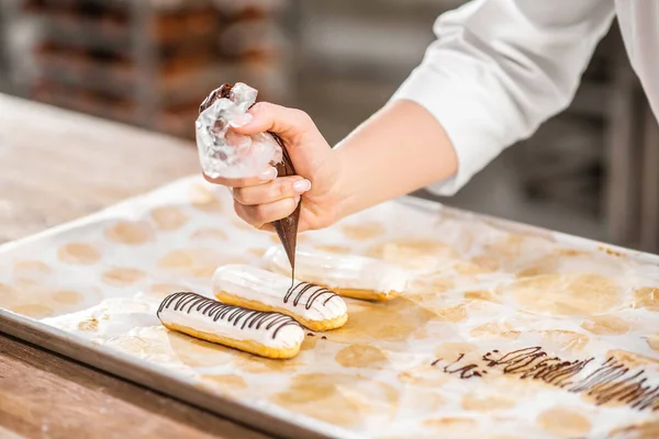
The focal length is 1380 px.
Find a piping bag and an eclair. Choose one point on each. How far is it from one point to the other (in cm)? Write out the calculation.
Piping bag: pixel (244, 150), depth ≈ 114.7 cm
Eclair: pixel (232, 325), depth ≈ 117.4 cm
Offset across the image ≈ 14.7 cm
Depth offset = 117.4 - 114.7 = 2.7 cm
Straight-line distance = √(offset across the image² + depth offset²) = √(14.7² + 2.7²) = 14.9 cm
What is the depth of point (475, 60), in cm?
141.1
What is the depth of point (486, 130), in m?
1.415
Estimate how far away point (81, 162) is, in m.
1.707
